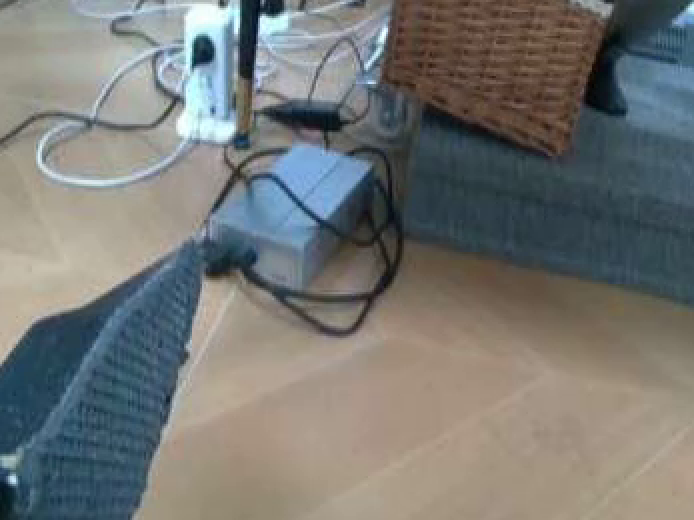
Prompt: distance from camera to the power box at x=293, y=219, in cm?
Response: approximately 84.9 centimeters

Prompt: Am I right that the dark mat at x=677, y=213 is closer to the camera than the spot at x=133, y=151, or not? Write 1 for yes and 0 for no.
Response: 1

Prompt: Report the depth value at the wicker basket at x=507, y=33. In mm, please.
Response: approximately 873 millimeters

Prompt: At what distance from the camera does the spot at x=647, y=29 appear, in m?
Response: approximately 1.024 meters

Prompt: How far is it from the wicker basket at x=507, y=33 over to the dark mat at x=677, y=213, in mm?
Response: approximately 301 millimeters

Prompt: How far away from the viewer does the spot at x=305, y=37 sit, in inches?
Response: approximately 65.6 inches

